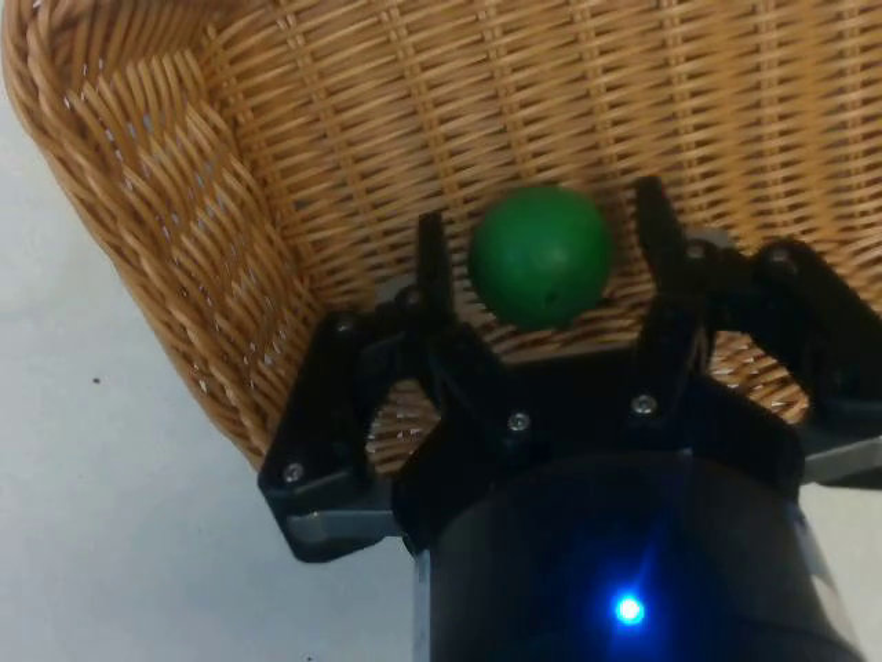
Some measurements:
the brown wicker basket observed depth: 0.270 m
